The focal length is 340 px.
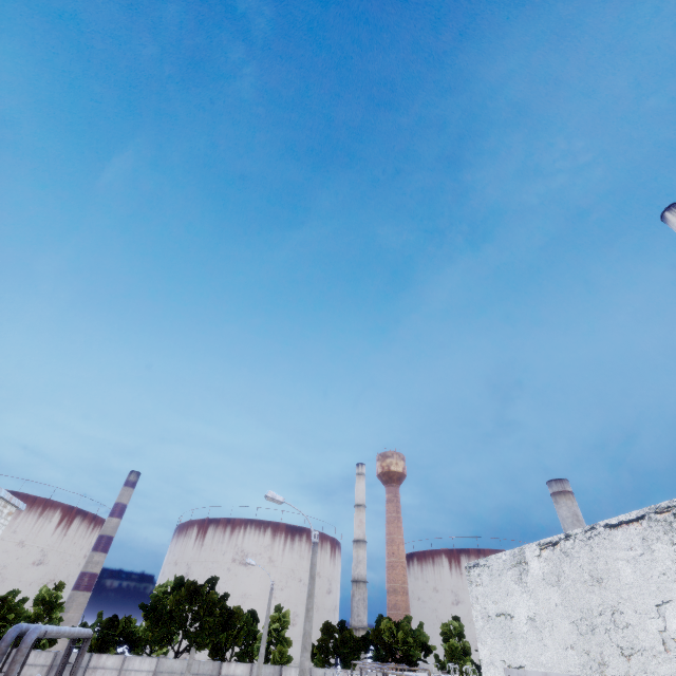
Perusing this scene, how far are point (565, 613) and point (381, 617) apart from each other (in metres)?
43.3

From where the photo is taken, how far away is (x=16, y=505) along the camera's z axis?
2197 cm

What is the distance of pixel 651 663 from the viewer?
673 cm

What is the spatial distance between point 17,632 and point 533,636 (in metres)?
27.7

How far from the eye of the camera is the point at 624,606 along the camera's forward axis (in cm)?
739

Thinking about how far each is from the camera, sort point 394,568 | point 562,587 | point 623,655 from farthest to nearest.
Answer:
point 394,568, point 562,587, point 623,655

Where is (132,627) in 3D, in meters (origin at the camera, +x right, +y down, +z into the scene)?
(-22.60, 31.90, 37.19)

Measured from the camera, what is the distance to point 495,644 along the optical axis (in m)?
10.6

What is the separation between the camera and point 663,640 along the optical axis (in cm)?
662

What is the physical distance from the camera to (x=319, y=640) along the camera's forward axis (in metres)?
36.9

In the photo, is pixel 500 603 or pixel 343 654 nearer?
pixel 500 603

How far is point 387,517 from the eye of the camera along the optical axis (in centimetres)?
7775

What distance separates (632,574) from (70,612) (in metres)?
107

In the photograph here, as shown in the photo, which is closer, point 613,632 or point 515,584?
point 613,632

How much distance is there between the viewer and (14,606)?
35.8 m

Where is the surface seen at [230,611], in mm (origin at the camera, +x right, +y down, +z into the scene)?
(-11676, 29738, 36812)

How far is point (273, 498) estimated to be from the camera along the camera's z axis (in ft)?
48.2

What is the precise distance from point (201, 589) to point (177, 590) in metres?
2.57

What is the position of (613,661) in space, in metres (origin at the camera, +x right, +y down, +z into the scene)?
(6.02, 7.08, 7.39)

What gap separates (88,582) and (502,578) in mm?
102883

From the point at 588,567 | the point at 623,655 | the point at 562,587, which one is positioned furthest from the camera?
the point at 562,587

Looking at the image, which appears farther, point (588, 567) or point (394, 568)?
point (394, 568)

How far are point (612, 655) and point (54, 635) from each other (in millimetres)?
31039
